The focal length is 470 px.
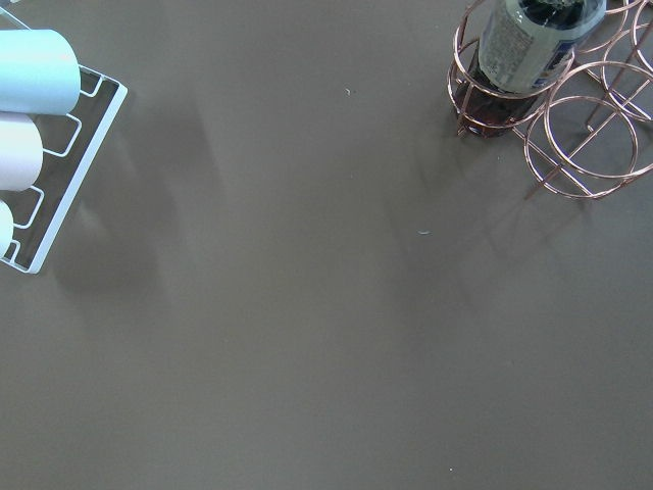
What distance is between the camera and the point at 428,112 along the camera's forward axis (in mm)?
467

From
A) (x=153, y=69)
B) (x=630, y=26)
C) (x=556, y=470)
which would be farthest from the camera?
(x=153, y=69)

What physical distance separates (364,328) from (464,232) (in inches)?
5.15

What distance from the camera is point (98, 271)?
50.1 centimetres

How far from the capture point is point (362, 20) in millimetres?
490

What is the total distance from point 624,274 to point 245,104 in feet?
1.31

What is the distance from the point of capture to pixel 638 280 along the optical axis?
1.373 ft

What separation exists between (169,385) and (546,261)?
379mm

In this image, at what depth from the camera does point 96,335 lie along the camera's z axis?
49.2 cm

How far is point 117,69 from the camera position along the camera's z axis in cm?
52.8

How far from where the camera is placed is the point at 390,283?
452 mm

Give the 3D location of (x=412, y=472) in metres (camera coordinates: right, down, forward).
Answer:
(0.077, 0.202, 0.427)

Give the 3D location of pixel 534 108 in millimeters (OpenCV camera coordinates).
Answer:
(195, -131, 447)

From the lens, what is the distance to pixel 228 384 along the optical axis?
0.46 m

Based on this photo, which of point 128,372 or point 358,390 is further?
point 128,372

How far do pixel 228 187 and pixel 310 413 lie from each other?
0.785 feet

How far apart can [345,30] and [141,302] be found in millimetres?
352

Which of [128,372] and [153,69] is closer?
[128,372]

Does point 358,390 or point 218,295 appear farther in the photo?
point 218,295

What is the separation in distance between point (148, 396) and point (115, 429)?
0.155 ft

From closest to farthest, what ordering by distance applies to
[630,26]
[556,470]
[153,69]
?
[556,470] → [630,26] → [153,69]

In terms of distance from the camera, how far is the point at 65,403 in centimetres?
48.8

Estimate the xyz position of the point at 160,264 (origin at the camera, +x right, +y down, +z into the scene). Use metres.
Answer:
(-0.172, 0.018, 0.491)
